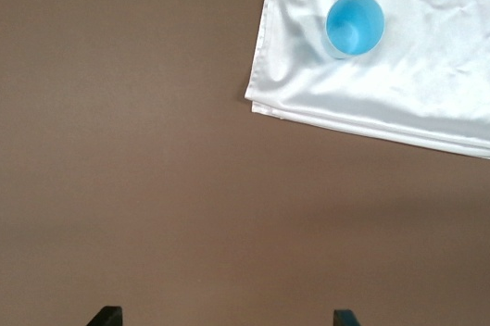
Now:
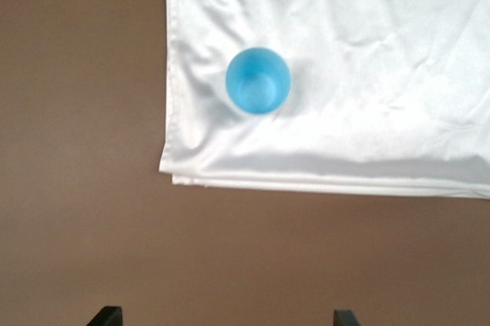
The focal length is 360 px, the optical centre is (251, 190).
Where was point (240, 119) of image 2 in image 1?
[322, 61]
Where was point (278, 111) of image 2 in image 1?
[357, 59]
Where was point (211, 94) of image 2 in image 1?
[300, 35]
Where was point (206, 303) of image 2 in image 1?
[263, 223]
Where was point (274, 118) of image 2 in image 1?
[352, 65]
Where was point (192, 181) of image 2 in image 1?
[270, 111]
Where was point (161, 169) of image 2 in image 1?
[247, 95]
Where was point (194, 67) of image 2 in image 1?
[289, 6]
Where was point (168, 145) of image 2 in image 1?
[254, 75]
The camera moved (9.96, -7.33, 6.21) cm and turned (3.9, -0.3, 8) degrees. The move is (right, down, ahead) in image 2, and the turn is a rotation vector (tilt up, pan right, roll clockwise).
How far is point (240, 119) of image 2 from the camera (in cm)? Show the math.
Match in image 1: (322, 61)
Lens distortion: small
With the camera's turn undone = (322, 61) rotated by (-3.9, 0.3, -8) degrees = (306, 79)
Disparity in x = 306 - 240 = 66 px
Pixels from centre = 306 - 251 = 55 px
Depth = (focal length * move right - pixels from centre * move ahead) / disparity = (360 * 9.96 - 55 * 6.21) / 66 = (3585.6 - 341.55) / 66 = 3244.05 / 66 = 49.2 cm
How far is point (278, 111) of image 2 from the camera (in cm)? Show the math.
Match in image 1: (357, 59)
Lens distortion: small
With the camera's turn undone = (357, 59) rotated by (-3.9, 0.3, -8) degrees = (339, 73)
Disparity in x = 339 - 278 = 61 px
Pixels from centre = 339 - 251 = 88 px
Depth = (focal length * move right - pixels from centre * move ahead) / disparity = (360 * 9.96 - 88 * 6.21) / 61 = (3585.6 - 546.48) / 61 = 3039.12 / 61 = 49.8 cm
